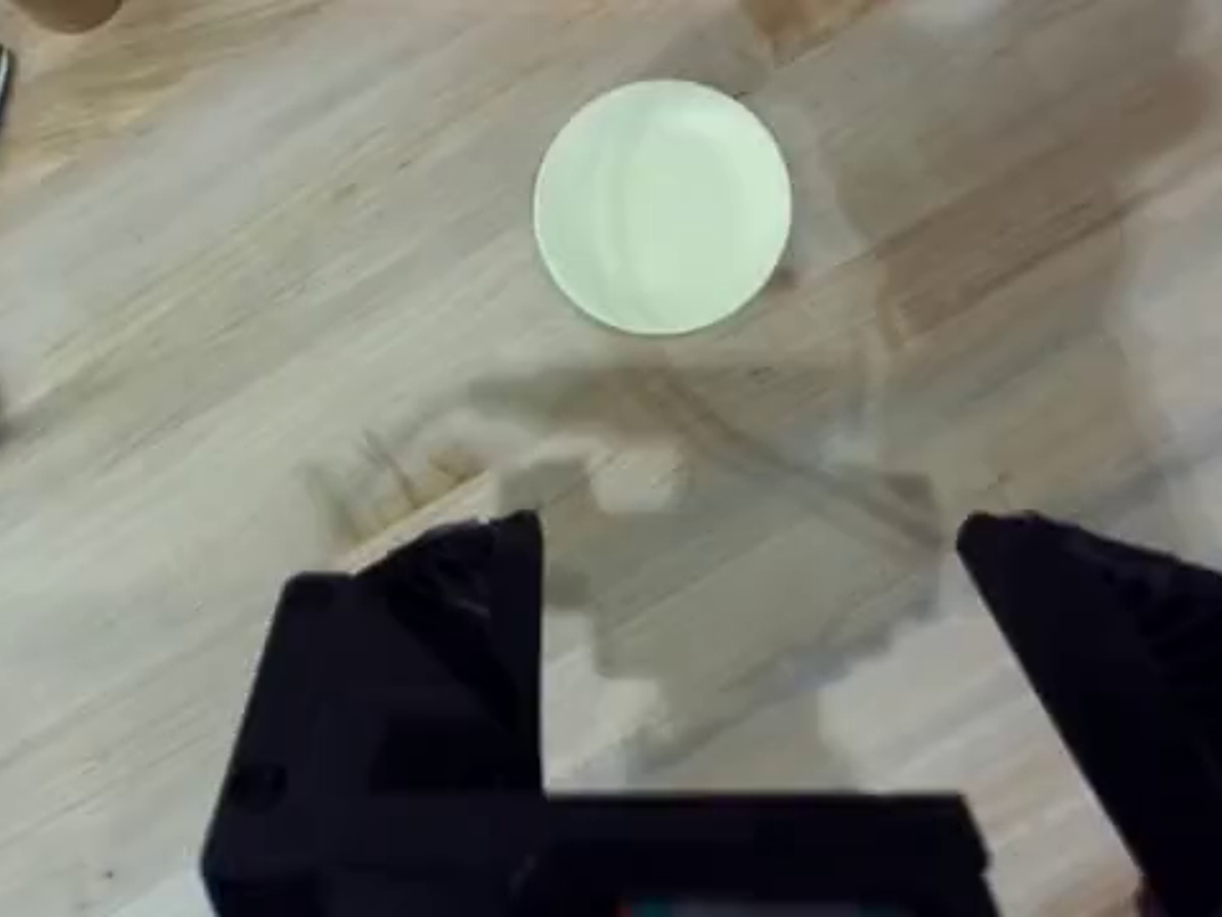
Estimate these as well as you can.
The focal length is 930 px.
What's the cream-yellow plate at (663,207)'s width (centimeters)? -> Approx. 11.6 cm.
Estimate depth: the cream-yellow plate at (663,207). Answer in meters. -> Approx. 0.419 m.
